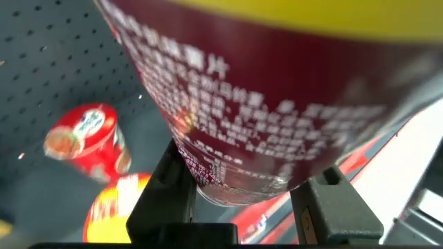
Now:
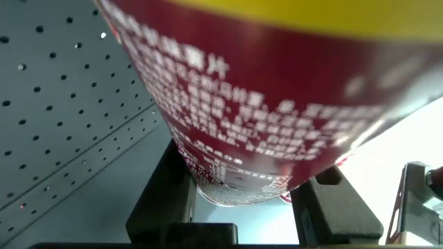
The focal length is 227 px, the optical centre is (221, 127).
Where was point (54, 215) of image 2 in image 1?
[153, 109]
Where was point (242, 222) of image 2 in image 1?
hidden
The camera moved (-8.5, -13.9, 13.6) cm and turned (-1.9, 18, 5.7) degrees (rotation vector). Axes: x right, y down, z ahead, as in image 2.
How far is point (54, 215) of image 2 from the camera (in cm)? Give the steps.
In image 1: (153, 109)
Lens distortion: small
Without the rotation = (153, 109) rotated by (1.9, -18, -5.7) degrees = (61, 110)
Shift in y = 110 − 215 = -105 px
Pixels from centre = 110 − 127 = -17 px
Depth = (focal length × move down − pixels from centre × move ahead) / shift = (227 × (-13.9) − (-17) × 13.6) / (-105) = (-3155.3 − (-231.2)) / (-105) = -2924.1 / (-105) = 27.8 cm
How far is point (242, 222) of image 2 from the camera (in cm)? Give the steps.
In image 1: hidden, so can't triangulate
Depth ≈ 30.2 cm
